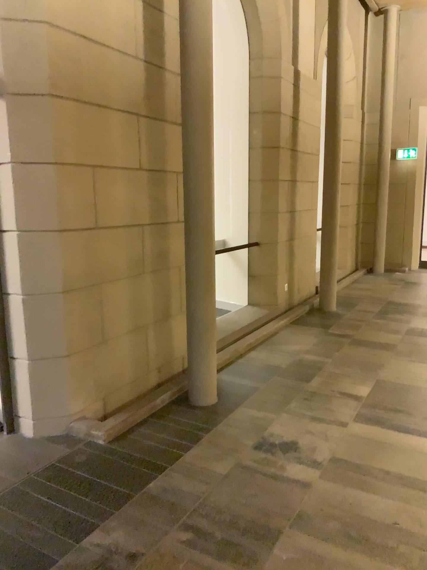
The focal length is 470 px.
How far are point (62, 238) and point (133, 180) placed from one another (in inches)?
30.9

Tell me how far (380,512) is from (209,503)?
831 mm

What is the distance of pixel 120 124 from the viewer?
130 inches

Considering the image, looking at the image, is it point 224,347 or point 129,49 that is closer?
point 129,49

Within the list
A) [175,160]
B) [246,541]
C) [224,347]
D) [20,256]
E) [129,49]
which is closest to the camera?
[246,541]

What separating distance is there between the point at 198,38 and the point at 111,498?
108 inches

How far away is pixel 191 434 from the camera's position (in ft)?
9.98

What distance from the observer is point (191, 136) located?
3146 millimetres

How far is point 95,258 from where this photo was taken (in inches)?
126

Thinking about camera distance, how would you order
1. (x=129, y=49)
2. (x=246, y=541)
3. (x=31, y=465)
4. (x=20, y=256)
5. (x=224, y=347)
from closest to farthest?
1. (x=246, y=541)
2. (x=31, y=465)
3. (x=20, y=256)
4. (x=129, y=49)
5. (x=224, y=347)

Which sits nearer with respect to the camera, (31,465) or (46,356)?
(31,465)

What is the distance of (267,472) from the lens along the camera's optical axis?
8.59 feet

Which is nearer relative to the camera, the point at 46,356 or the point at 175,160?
the point at 46,356

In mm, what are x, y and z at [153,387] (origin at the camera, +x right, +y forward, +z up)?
(-472, 3793, -867)

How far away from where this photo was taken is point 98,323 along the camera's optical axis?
3.27 m

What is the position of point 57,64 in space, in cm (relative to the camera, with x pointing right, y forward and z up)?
(-91, 280, 126)

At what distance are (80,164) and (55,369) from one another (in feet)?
4.30

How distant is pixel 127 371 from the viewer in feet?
11.7

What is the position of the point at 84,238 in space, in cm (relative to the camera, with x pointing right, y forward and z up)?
(-84, 310, 26)

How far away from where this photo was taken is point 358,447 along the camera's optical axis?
113 inches

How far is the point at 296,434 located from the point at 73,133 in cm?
235

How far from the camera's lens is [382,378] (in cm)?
391

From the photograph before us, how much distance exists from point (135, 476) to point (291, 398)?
1.42 metres
